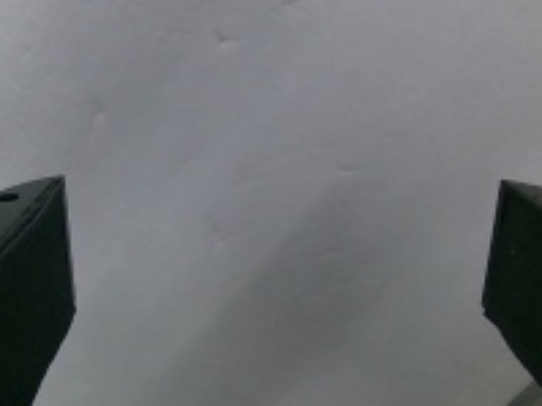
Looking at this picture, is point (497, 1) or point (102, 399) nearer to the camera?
point (497, 1)

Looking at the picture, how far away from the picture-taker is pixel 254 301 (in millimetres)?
157

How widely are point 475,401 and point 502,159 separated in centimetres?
6.4

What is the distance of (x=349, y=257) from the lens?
15.3 centimetres

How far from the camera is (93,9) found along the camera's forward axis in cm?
14.2

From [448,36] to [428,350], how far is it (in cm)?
7.8

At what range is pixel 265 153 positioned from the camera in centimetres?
14.8

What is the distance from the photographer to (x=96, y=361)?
0.537ft

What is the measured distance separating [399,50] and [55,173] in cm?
9.2

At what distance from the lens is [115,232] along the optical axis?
0.155m

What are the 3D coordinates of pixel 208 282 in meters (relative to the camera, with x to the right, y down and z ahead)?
(-0.017, 0.021, 0.157)

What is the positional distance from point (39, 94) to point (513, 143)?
118 mm

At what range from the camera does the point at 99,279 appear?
158 mm

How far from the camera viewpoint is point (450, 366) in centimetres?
15.8

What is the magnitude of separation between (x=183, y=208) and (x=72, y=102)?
40 mm

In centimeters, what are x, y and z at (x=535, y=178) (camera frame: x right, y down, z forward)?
(6.3, -0.6, 14.7)

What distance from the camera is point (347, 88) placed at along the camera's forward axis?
144 millimetres

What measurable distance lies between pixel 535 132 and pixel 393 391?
75 mm

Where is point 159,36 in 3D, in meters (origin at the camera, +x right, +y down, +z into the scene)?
(-0.028, -0.041, 0.143)
